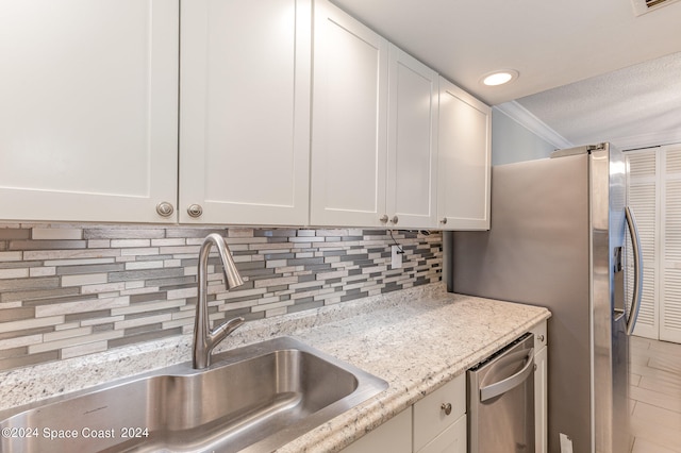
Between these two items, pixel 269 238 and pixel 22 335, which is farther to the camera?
pixel 269 238

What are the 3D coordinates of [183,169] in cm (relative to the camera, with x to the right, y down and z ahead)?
(-40, -14, 81)

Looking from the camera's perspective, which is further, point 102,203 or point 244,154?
point 244,154

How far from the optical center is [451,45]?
4.54 ft

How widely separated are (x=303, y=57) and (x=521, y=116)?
104 inches

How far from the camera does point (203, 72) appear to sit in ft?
2.74

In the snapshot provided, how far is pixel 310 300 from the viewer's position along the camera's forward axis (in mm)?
1475

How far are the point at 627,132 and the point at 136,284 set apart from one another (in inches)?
190

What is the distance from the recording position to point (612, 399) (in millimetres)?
1594

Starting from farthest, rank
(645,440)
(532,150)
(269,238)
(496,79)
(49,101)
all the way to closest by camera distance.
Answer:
(532,150) > (645,440) > (496,79) > (269,238) > (49,101)

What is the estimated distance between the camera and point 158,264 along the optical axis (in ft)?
3.47

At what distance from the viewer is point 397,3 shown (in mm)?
1151

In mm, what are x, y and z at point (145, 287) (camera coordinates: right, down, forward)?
(-638, 200, 1036)

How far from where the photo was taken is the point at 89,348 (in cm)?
95

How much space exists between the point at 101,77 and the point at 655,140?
16.8 feet

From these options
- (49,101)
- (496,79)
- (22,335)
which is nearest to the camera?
(49,101)

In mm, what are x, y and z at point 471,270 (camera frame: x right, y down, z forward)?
(872, 293, 2104)

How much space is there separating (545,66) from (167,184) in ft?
5.78

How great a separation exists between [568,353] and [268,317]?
62.3 inches

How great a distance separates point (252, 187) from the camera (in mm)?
932

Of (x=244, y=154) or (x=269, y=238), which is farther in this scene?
(x=269, y=238)

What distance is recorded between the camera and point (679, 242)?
349 cm

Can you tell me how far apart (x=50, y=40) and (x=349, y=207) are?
88 centimetres
